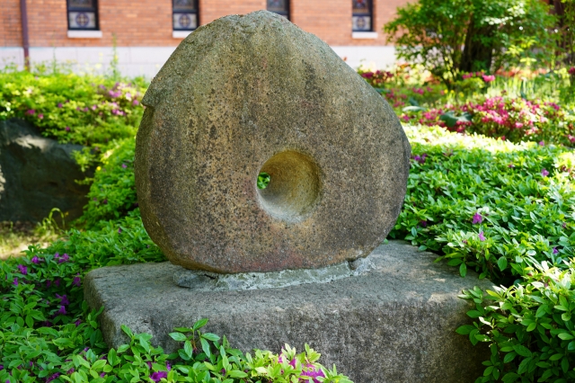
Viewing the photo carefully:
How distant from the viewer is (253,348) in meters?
2.67

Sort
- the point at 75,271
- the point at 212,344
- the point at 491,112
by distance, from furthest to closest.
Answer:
the point at 491,112, the point at 75,271, the point at 212,344

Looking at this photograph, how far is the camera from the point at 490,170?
4973 mm

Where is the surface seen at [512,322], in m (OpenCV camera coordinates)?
(1.01, 0.58, 2.80)

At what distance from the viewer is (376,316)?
112 inches

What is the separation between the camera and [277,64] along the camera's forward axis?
115 inches

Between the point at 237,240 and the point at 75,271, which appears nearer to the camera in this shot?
the point at 237,240

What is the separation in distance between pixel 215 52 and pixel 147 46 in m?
10.7

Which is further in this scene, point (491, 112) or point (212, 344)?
point (491, 112)

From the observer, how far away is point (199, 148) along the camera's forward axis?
279 centimetres

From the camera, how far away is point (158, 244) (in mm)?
2922

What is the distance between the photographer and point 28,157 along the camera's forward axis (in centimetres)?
738

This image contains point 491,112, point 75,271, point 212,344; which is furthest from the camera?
point 491,112

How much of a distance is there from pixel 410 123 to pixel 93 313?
522 centimetres

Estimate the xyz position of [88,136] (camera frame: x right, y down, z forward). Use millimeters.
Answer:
(-2347, -652, 7395)

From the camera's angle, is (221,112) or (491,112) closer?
(221,112)

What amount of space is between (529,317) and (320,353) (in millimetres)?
937

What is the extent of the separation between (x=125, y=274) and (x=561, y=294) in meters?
2.13

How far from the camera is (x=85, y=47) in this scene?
41.2 feet

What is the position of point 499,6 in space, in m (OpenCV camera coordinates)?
(3.18, -2.78, 9.43)

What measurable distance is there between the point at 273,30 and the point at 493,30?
7.87 meters

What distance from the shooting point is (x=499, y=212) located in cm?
388

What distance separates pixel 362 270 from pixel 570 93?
627cm
